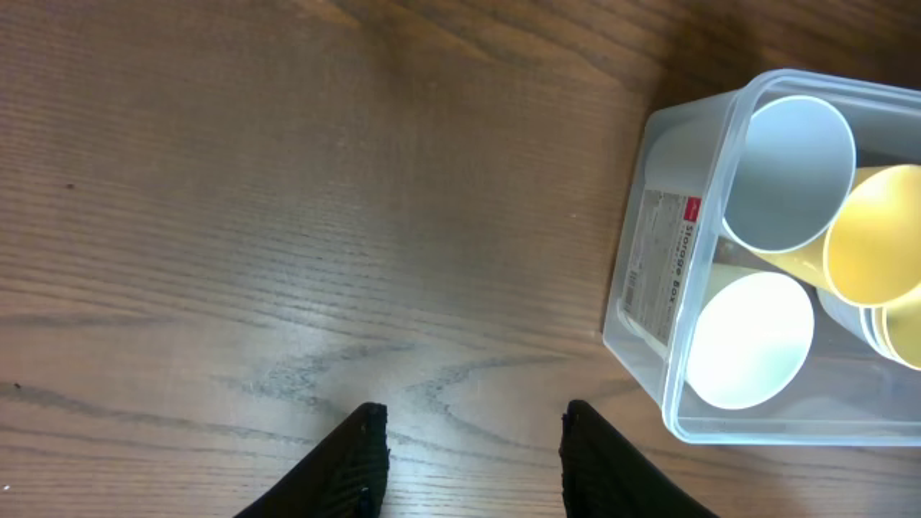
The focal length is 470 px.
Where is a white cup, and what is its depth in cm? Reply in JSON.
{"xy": [756, 321], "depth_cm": 24.2}
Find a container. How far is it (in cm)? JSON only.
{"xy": [845, 403], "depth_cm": 39.0}
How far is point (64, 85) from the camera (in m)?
0.234
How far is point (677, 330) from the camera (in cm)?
23.1
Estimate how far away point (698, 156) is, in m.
0.233
